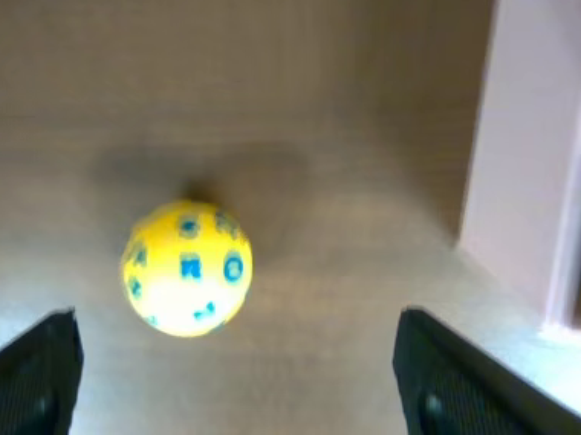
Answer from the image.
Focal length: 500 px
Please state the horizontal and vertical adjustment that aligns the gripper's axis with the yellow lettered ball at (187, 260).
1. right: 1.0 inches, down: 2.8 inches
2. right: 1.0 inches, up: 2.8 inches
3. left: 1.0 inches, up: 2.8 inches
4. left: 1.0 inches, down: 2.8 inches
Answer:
4
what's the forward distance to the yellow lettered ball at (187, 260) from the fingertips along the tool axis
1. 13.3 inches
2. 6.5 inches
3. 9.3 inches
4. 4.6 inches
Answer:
4
